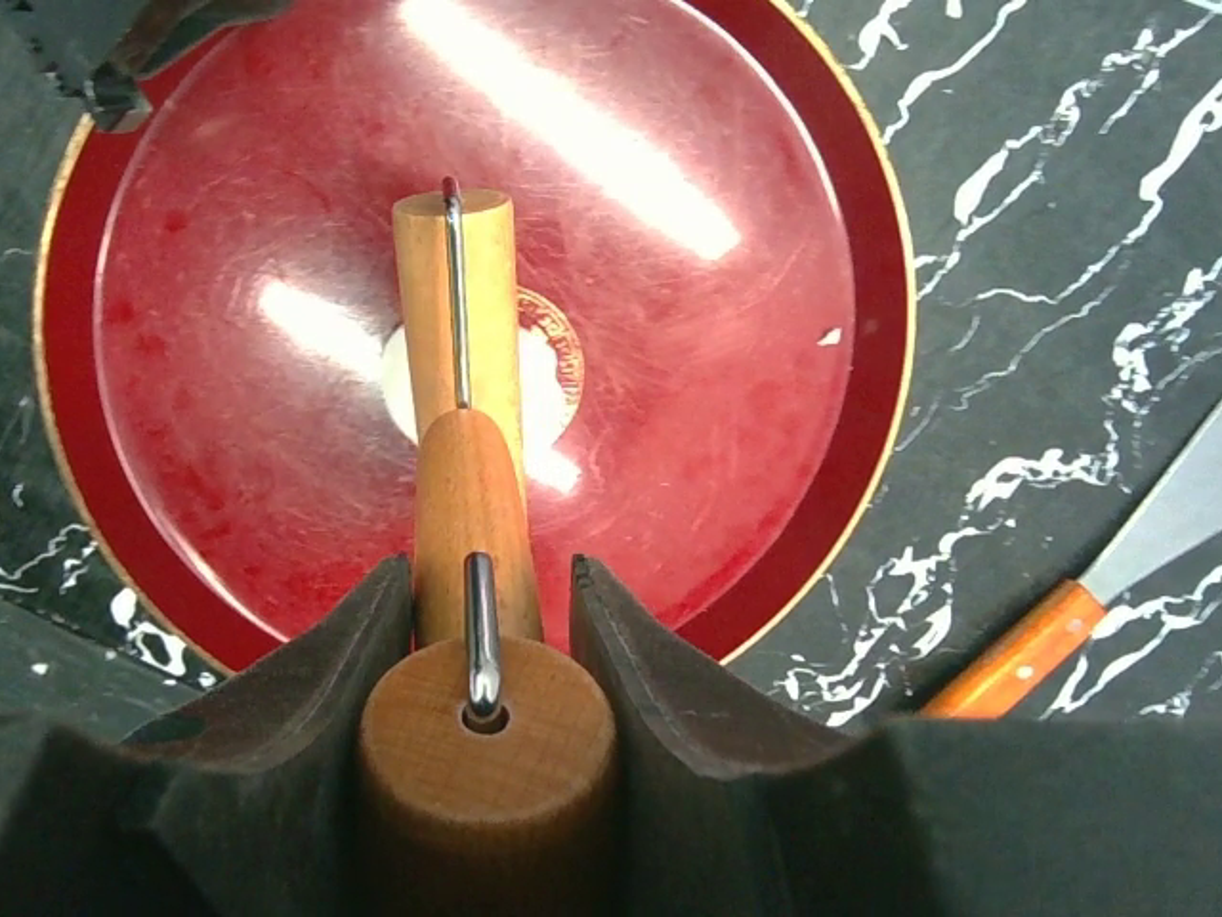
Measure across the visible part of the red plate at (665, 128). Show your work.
Physical size ≈ 29.9 cm
Opposite edges: (39, 339), (911, 319)
Size in the image = √((911 - 39)² + (339 - 319)²) = 872 px
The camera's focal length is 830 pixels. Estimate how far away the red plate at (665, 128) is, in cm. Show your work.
Distance from the camera = focal length · physical size / size in the image = 830 · 29.9 / 872 = 28.5 cm
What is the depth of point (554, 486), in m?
0.329
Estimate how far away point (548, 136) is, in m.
0.280
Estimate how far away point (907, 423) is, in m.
0.337
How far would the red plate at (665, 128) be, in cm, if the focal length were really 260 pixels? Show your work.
Distance from the camera = focal length · physical size / size in the image = 260 · 29.9 / 872 = 8.9 cm
